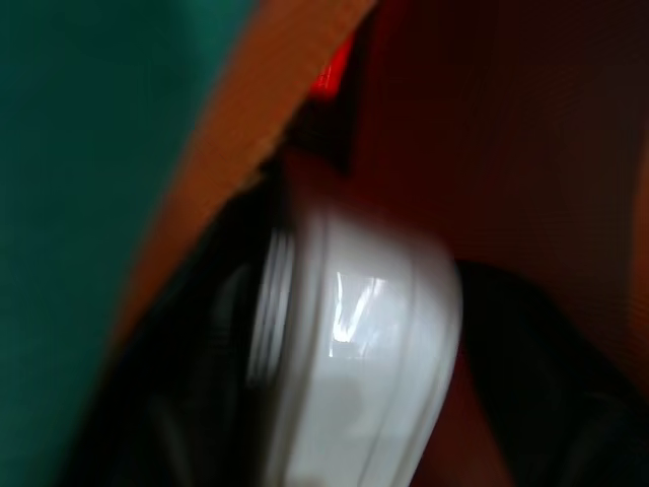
(1) Depth reading at point (625, 242) (centimeters)? Write numbers in words.
Solution: seven centimetres
(2) I need the actual distance from point (414, 445) to point (276, 428), not the on-screen one. [centimeters] Write numbers in words.
Solution: two centimetres
(3) Estimate the distance from the camera to point (286, 429). [centimeters] Write numbers in words.
Solution: six centimetres
